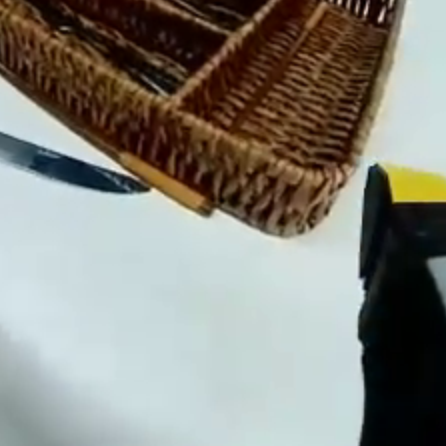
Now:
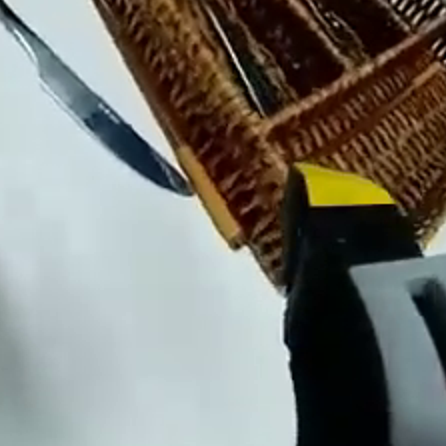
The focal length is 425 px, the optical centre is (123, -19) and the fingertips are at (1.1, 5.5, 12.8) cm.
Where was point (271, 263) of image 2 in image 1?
[245, 211]
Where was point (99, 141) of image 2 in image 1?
[48, 178]
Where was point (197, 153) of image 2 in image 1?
[136, 154]
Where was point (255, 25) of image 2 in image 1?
[141, 39]
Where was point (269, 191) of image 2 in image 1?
[205, 150]
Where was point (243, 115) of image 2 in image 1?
[150, 99]
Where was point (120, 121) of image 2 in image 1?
[60, 156]
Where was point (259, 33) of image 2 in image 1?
[147, 44]
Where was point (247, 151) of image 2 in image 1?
[170, 128]
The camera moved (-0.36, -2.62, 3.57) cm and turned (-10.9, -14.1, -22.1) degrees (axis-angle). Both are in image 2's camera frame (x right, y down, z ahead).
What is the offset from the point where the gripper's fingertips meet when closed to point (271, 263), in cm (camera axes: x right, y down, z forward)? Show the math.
Same point in image 1: (245, 211)
Lens distortion: too large to triangulate
Estimated depth ≈ 15.8 cm
Right of the camera ≈ 6.9 cm
Down from the camera ≈ 13.2 cm
Offset = (right, down, depth) - fingertips = (6.9, 13.2, 15.8) - (1.1, 5.5, 12.8) = (5.8, 7.7, 3.0) cm
Would closing now pinch that exact spot? no
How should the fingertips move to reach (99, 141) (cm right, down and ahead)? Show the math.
Same point in image 1: (48, 178)
Lens distortion: too large to triangulate
Estimated depth ≈ 20.5 cm
Right of the camera ≈ -1.2 cm
Down from the camera ≈ 8.1 cm
Offset = (right, down, depth) - fingertips = (-1.2, 8.1, 20.5) - (1.1, 5.5, 12.8) = (-2.3, 2.6, 7.7) cm
Would closing now pinch that exact spot? no
